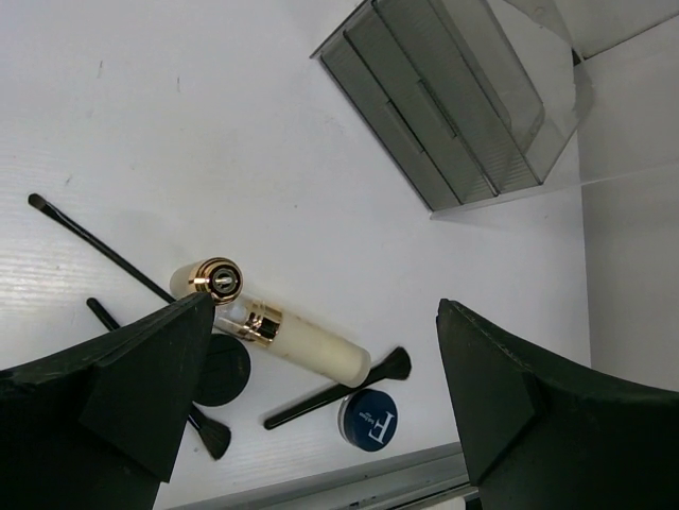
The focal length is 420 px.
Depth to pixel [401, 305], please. 51.3 cm
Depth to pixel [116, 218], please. 35.0 cm
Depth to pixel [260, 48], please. 44.0 cm
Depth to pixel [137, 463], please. 9.7 cm
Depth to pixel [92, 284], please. 33.6 cm
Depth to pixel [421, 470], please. 51.2 cm
